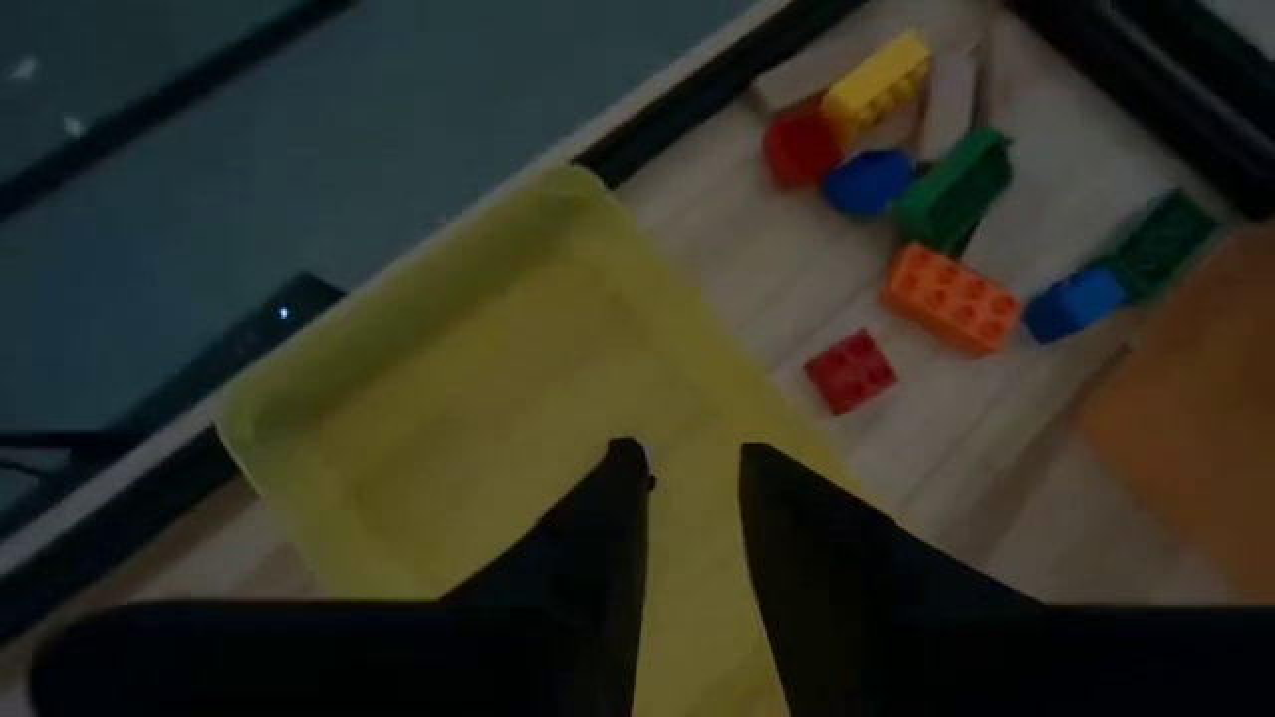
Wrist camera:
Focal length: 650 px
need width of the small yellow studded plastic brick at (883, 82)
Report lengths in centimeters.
2.9 centimeters.
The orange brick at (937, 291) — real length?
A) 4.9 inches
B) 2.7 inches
B
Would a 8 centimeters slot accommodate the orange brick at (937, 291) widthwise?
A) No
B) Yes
B
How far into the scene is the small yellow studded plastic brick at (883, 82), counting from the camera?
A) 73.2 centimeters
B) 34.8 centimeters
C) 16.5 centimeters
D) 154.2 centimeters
B
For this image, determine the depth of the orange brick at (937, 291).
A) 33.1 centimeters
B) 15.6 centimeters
A
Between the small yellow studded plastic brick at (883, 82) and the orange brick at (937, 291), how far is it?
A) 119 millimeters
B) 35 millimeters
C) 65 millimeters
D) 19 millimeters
A
